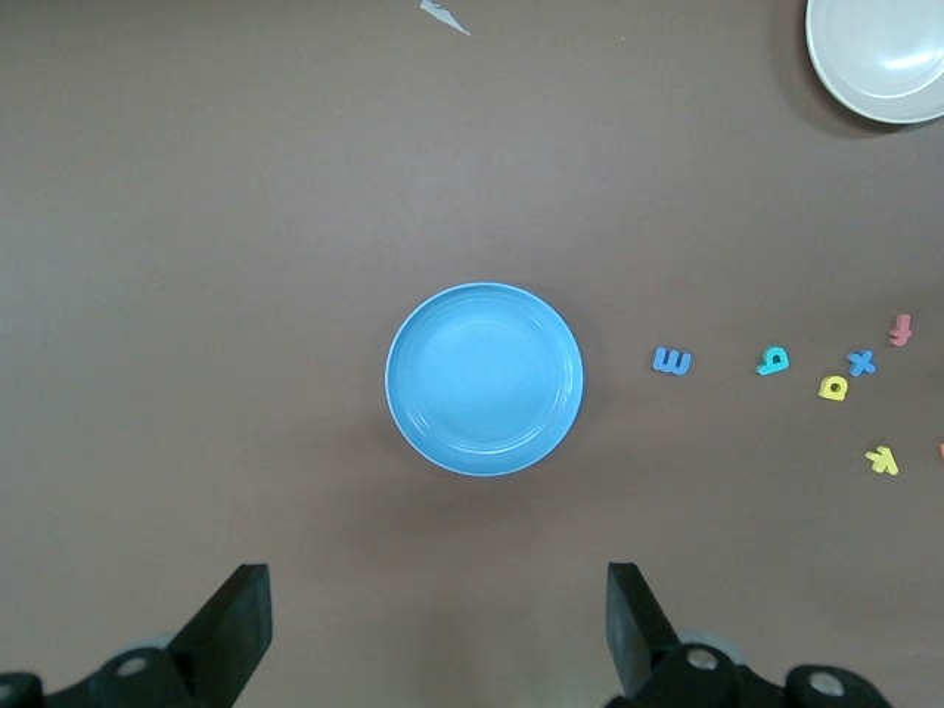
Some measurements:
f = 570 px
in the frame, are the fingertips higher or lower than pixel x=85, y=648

higher

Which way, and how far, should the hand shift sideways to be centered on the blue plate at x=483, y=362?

0.6 inches right

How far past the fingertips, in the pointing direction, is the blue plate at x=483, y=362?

about 16.7 inches

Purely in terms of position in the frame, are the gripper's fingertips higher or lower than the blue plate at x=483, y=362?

lower

